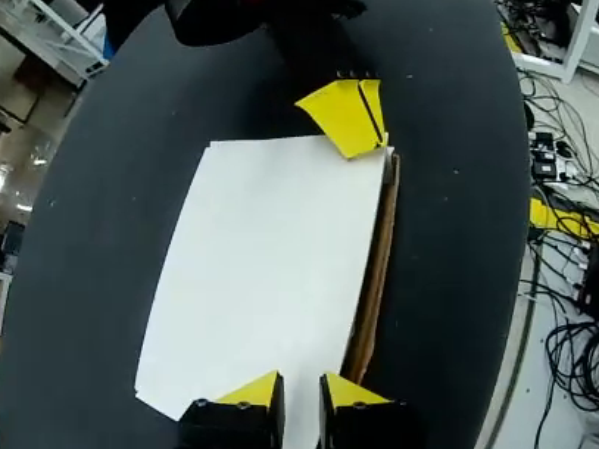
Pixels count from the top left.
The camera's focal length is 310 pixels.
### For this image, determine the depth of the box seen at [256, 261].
approximately 17 centimeters

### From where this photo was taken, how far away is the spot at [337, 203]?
approximately 16 centimeters

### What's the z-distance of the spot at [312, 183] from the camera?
approximately 18 centimeters

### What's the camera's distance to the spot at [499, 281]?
approximately 17 centimeters

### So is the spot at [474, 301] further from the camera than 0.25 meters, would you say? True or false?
false

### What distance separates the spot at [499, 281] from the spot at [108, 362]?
approximately 34 centimeters

